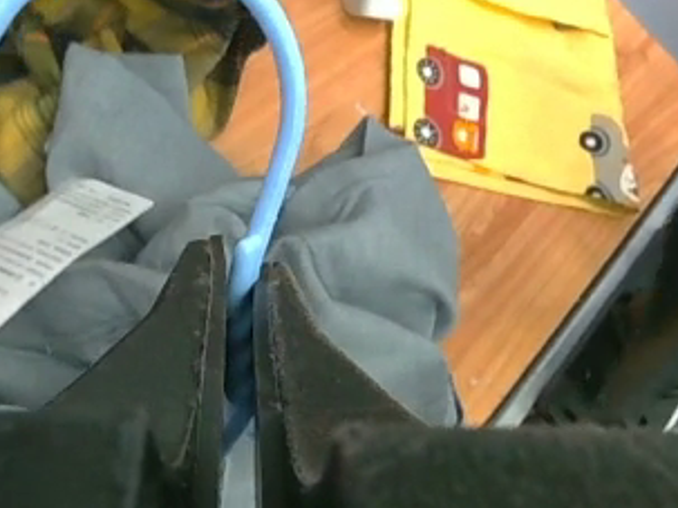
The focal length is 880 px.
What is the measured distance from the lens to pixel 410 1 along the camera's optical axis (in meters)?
0.589

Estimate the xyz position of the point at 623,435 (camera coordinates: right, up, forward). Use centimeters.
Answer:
(1.1, -0.7, 3.6)

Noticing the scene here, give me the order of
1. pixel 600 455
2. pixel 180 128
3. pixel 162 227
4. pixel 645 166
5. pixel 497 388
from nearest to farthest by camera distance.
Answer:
1. pixel 600 455
2. pixel 162 227
3. pixel 180 128
4. pixel 497 388
5. pixel 645 166

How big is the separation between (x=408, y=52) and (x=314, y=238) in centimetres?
26.3

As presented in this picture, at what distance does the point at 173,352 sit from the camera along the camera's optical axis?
0.320ft

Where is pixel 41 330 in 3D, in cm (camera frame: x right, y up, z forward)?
(-11.4, -2.9, 32.8)

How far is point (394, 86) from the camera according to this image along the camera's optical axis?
55.9 centimetres

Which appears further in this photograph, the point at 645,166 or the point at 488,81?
the point at 645,166

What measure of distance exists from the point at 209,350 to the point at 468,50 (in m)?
0.533

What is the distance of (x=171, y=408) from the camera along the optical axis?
0.082 m

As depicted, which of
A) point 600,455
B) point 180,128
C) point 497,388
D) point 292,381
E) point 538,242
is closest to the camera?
point 600,455

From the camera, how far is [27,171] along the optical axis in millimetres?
391

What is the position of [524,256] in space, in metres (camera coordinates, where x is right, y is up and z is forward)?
(0.115, 0.000, 0.566)

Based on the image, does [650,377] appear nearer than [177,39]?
Yes

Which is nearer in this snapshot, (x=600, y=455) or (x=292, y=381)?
(x=600, y=455)

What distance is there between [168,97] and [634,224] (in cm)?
36.2

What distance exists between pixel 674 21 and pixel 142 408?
0.788 metres

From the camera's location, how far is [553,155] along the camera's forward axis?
60.1cm

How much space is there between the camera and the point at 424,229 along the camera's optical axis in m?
0.391

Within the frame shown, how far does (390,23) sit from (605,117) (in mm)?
171

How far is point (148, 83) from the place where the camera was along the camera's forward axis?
1.328ft

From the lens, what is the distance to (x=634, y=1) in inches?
30.81

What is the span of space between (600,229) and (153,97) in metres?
0.342
